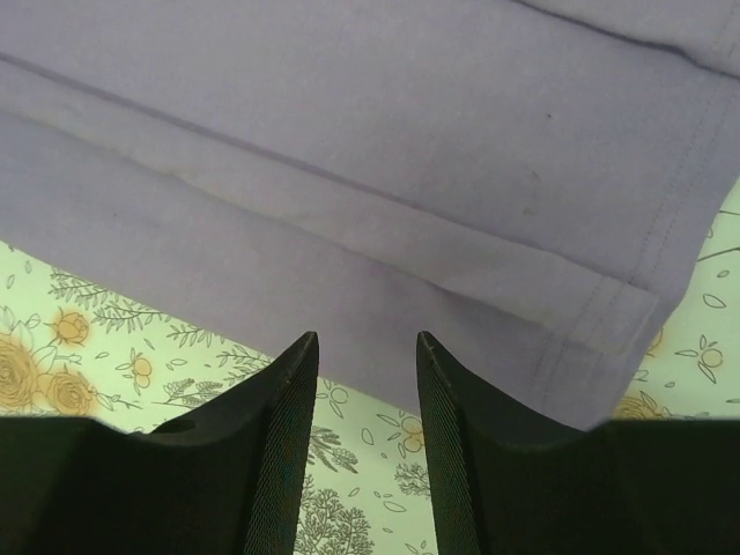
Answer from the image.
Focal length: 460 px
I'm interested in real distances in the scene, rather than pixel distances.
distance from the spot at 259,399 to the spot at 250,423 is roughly 0.014 m
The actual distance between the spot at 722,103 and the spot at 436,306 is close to 0.128 m.
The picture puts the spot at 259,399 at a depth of 0.089 m.
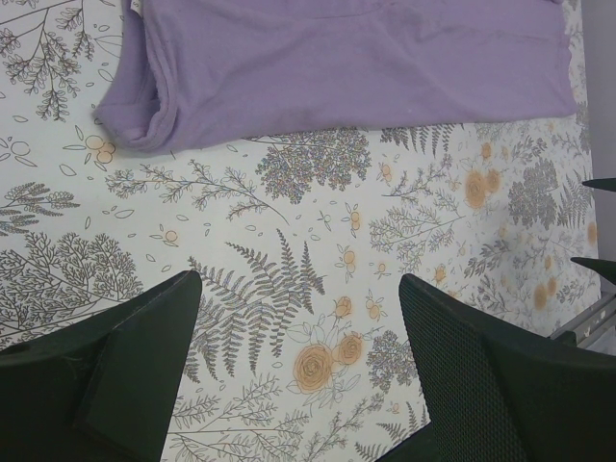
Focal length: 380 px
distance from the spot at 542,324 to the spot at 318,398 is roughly 0.409 m
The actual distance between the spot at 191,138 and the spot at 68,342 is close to 0.187 m.
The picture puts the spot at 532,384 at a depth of 0.063 m.
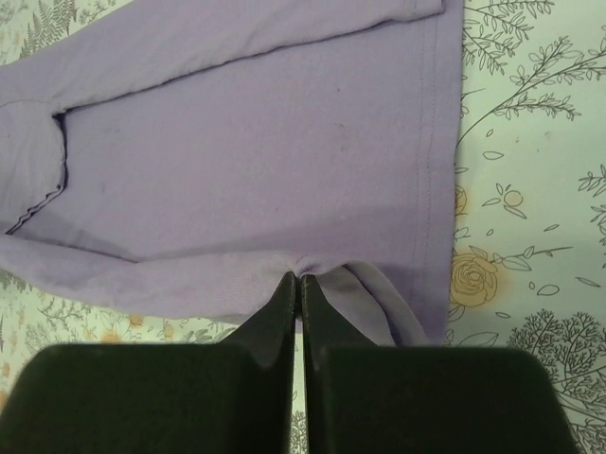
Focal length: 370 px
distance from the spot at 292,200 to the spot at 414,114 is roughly 0.089 m
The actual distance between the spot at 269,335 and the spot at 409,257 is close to 0.127 m.
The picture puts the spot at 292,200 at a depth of 0.239 m.
